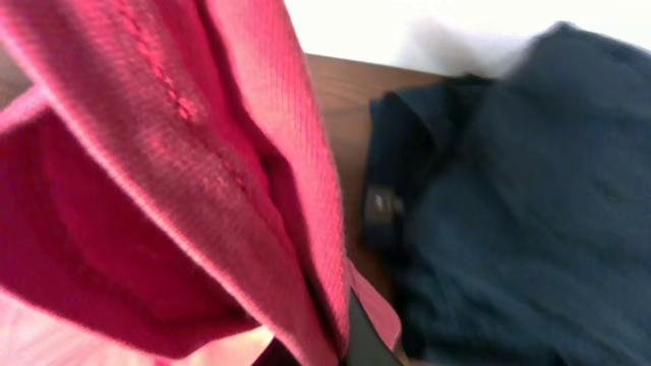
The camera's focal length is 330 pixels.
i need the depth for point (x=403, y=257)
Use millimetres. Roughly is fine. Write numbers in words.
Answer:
three hundred five millimetres
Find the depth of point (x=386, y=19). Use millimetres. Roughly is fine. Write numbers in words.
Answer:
three hundred fifty-seven millimetres
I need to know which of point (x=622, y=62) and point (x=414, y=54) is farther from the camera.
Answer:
point (x=414, y=54)
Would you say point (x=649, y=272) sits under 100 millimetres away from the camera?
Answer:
no
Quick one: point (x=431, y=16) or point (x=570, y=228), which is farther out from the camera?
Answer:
point (x=431, y=16)
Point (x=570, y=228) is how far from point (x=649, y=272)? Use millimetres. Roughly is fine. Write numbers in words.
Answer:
fifty-nine millimetres
